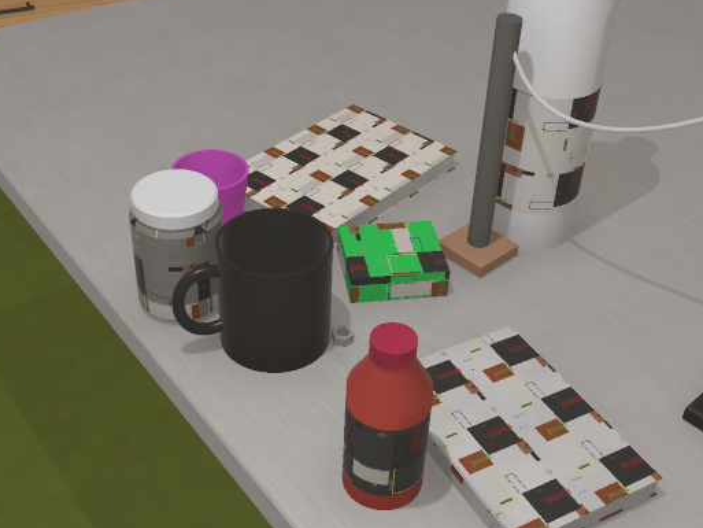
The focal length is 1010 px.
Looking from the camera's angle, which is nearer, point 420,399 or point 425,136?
point 420,399

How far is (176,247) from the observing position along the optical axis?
0.776 metres

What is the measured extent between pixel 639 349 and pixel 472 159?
0.306 m

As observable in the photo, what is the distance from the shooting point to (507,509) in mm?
665

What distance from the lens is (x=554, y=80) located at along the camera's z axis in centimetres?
82.1

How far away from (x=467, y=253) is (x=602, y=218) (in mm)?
162

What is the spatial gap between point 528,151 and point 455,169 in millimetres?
172

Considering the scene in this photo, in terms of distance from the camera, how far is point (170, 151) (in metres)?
1.038

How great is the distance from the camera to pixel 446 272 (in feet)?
2.793

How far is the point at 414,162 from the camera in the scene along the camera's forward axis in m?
1.000

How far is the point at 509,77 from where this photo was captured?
80.0 cm

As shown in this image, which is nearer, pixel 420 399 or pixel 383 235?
pixel 420 399

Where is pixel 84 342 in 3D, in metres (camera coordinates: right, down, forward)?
(-0.578, 0.169, 2.203)

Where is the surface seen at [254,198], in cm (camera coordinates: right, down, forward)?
(-9.0, -6.1, 94.0)

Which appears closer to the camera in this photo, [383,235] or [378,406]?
[378,406]

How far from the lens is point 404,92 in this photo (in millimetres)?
1158

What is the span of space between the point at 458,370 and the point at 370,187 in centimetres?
25.5
